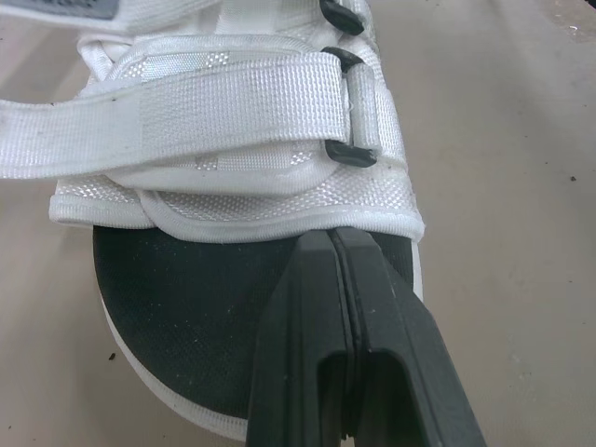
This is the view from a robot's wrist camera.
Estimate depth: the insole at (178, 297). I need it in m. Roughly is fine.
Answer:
0.10 m.
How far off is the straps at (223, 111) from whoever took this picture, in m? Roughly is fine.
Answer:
0.09 m.
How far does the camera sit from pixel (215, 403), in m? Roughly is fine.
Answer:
0.08 m.
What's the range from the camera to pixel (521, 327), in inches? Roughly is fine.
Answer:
4 in.
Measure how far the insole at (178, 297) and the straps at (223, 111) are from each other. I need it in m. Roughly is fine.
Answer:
0.05 m.
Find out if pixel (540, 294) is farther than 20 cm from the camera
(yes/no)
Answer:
No.
